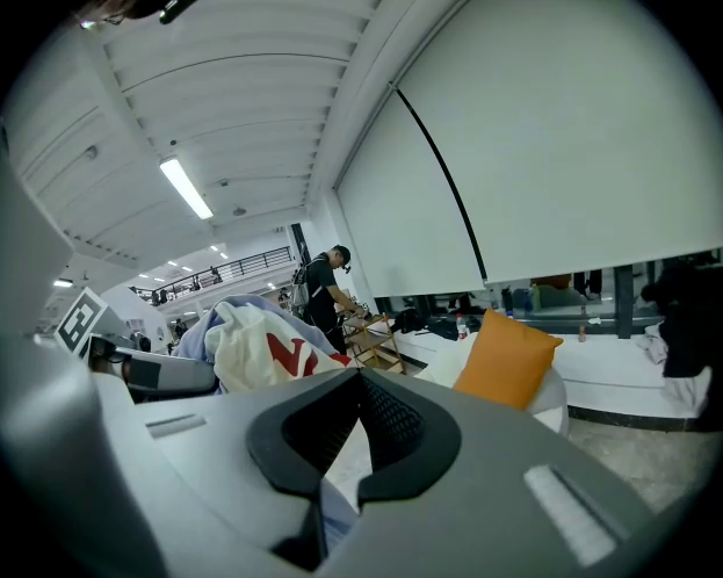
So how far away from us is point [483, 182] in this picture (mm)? 817 mm.
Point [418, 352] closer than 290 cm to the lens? Yes.
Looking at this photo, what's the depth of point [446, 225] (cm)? 116.6 cm.
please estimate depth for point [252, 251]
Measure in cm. 483.8 cm.
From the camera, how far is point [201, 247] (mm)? 2654 mm.
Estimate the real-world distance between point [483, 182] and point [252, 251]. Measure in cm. 574.0 cm.
